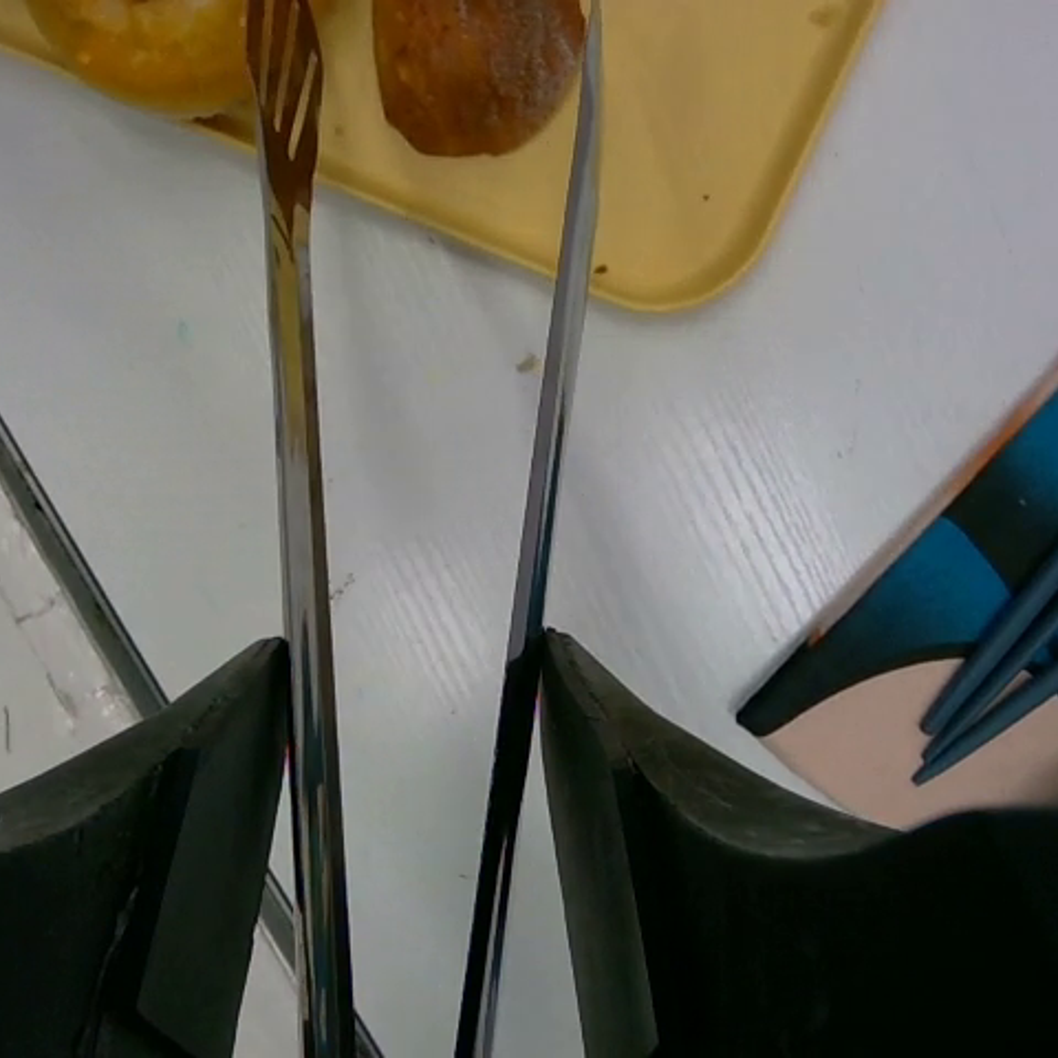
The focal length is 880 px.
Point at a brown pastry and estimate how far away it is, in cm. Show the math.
Pixel: (477, 67)
Edges: (380, 79), (574, 79)
Span in the image = 574 - 380 = 194 px
Physical span ≈ 5.6 cm
Distance = focal length · physical span / span in the image = 880 · 5.6 / 194 = 25.4 cm
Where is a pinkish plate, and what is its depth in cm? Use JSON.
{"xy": [860, 735], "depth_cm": 28.7}
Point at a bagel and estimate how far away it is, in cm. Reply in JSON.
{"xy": [155, 34], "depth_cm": 23.3}
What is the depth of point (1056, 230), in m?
0.250
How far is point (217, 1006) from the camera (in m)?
0.099
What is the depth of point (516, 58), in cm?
24.0
